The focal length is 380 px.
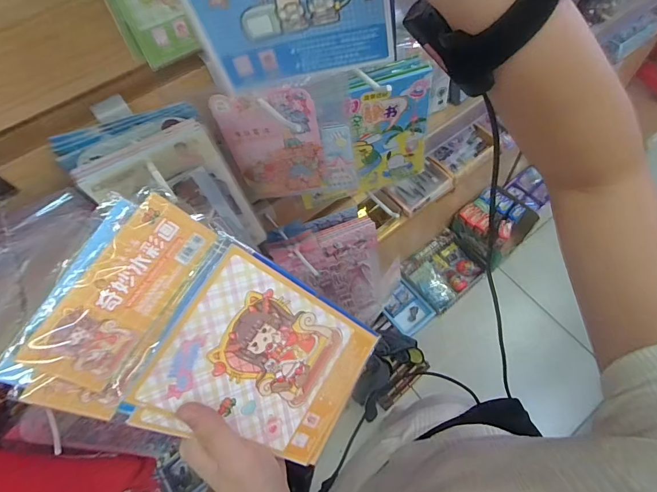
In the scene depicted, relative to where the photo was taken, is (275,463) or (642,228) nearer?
(642,228)

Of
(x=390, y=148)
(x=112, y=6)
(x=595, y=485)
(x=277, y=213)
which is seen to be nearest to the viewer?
(x=595, y=485)

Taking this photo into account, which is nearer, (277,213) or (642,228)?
(642,228)

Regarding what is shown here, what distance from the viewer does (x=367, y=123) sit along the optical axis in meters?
0.448

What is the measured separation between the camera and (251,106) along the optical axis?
364 millimetres

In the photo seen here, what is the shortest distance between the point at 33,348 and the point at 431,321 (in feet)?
4.776

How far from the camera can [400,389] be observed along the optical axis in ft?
4.192

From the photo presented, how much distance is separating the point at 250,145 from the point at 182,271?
0.205 m

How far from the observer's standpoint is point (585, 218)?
256mm

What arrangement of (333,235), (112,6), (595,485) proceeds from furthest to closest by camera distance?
(333,235) > (112,6) > (595,485)

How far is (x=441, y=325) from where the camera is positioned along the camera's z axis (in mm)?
1513

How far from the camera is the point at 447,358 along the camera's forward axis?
1.495 meters

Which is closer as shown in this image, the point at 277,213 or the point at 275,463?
the point at 275,463

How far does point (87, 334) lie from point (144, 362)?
0.034m

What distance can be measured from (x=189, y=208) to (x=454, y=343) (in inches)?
53.13

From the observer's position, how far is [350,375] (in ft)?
1.014

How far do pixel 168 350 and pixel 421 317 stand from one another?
1.400 m

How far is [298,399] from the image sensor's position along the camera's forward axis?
0.288 m

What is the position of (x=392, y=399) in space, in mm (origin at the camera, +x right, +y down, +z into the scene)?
(218, 517, 1272)

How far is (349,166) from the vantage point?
0.459 meters

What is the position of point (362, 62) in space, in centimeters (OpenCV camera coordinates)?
(2.2, -11.7, 24.3)

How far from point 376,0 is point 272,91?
16.2 centimetres

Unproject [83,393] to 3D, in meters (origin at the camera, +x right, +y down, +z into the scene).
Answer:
(-0.135, 0.082, 0.226)
